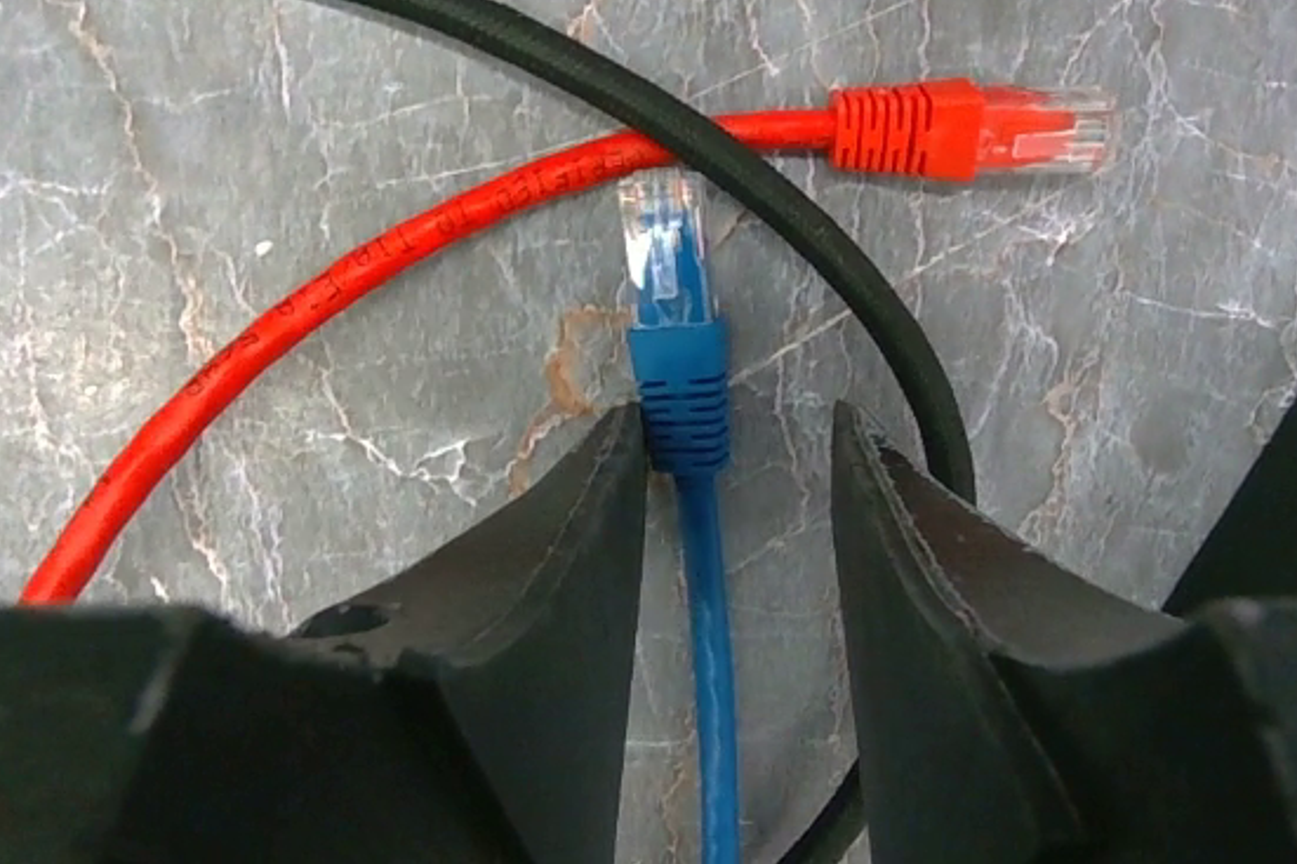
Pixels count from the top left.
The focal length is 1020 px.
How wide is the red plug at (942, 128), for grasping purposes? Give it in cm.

1.4 centimeters

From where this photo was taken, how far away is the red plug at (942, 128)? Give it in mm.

147 millimeters

